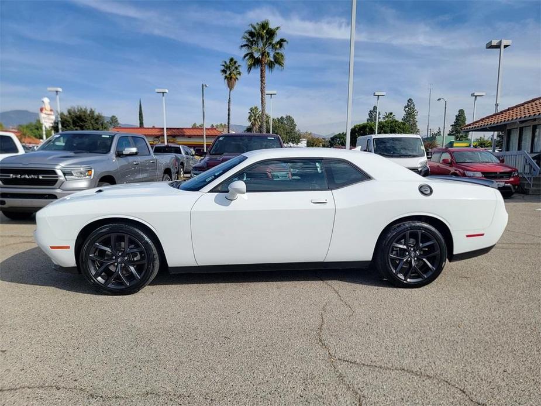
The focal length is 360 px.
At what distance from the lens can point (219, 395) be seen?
2.23 metres

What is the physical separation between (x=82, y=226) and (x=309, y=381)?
2630 mm

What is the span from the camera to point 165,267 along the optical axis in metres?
3.80

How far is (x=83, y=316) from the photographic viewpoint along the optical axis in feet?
10.7

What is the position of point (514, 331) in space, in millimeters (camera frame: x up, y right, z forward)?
(-1067, 2023, 2959)

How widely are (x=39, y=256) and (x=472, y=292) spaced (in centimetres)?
547

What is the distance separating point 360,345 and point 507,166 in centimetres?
1154

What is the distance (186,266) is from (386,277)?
2100mm

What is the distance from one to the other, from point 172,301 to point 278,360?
4.61 feet

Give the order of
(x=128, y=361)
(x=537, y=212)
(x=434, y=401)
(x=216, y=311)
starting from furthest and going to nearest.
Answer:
(x=537, y=212), (x=216, y=311), (x=128, y=361), (x=434, y=401)

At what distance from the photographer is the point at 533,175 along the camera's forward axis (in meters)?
13.3

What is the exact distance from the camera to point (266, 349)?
2.72m

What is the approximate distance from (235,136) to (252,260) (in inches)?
238

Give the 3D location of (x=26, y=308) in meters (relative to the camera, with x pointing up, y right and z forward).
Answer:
(-1.01, -2.33, 3.41)

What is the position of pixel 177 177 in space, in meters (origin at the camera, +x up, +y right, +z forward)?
(0.95, -3.47, 13.35)

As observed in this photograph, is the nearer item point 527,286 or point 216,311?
point 216,311

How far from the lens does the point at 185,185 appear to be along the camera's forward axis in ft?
13.3

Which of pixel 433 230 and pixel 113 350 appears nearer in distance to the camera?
pixel 113 350

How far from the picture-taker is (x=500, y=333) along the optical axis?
2947 mm

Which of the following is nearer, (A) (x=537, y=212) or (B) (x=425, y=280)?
(B) (x=425, y=280)

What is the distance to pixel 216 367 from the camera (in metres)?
2.51

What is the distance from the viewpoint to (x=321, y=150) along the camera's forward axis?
4102mm

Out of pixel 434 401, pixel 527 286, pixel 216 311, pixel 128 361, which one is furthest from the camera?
pixel 527 286
